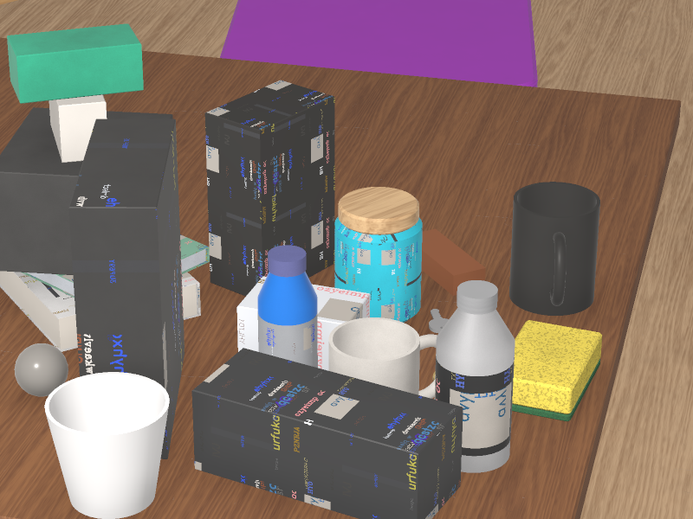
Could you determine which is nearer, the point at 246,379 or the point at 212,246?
the point at 246,379

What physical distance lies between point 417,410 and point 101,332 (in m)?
0.241

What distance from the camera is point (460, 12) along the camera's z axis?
2899mm

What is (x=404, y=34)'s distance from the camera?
281.6 cm

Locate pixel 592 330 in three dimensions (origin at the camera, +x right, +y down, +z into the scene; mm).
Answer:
(212, 61, 1692)

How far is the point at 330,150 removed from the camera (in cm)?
174.8

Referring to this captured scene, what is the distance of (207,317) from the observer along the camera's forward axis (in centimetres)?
171.1

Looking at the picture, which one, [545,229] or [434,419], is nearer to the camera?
[434,419]

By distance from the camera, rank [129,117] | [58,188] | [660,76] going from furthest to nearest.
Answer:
[660,76] → [129,117] → [58,188]

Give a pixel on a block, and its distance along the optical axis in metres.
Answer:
(448,262), 1.763 metres

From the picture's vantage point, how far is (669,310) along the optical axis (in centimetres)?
304.5

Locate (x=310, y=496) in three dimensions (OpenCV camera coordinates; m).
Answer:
(-0.026, 0.174, 1.448)

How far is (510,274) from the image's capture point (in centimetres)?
173.7

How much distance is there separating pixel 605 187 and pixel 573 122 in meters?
0.168

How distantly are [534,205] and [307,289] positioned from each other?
0.953 feet

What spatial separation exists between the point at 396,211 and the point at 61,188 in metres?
0.281

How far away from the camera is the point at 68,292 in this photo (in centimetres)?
167.8

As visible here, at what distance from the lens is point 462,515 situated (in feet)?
4.720
